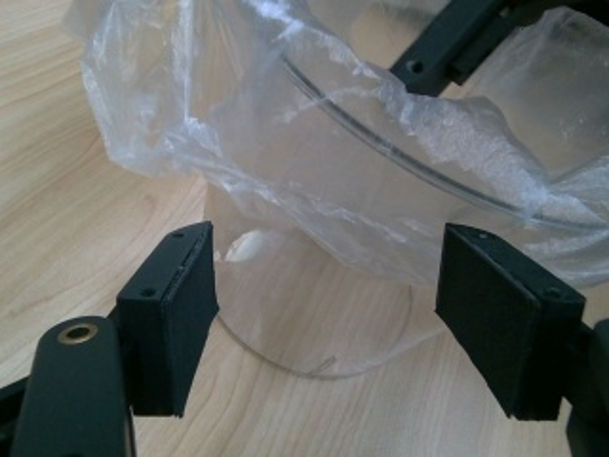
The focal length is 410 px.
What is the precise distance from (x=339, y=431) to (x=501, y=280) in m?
0.162

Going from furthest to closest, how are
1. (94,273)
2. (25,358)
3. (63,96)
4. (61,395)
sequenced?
(63,96)
(94,273)
(25,358)
(61,395)

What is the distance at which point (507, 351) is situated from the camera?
0.252 ft

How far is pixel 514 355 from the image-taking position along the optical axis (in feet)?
0.243

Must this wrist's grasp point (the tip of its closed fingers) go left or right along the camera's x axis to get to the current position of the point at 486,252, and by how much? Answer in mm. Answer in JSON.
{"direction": "right", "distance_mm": 31}

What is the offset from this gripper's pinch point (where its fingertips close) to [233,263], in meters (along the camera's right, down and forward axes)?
(-0.048, 0.013, 0.126)

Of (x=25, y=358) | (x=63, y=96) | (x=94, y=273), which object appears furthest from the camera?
(x=63, y=96)

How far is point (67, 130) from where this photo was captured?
26.0cm

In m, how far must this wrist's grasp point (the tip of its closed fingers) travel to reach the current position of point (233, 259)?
0.136

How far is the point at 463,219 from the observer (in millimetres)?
102

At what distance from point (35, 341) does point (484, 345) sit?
19.2 centimetres

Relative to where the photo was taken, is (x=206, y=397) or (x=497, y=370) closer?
(x=497, y=370)

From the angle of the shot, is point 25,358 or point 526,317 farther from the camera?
point 25,358

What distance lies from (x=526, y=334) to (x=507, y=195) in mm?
39

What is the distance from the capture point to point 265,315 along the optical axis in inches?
9.09

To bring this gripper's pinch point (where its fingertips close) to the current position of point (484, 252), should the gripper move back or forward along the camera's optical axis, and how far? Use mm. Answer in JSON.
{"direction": "back", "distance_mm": 29}

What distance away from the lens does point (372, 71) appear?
8.7 centimetres

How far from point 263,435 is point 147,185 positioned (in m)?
0.160

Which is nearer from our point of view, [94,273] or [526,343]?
[526,343]

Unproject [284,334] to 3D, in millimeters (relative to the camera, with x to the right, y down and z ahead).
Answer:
(-11, 58, 229)

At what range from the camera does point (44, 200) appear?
227 mm

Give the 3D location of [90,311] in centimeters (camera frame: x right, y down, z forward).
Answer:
(-10.6, 4.1, 20.1)

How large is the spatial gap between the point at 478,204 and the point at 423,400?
173 millimetres

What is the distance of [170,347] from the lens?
0.070 metres

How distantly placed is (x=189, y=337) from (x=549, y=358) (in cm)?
6.5

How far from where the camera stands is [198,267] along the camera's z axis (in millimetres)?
87

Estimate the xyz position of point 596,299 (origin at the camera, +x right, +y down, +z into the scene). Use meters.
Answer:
(0.237, 0.058, 0.340)
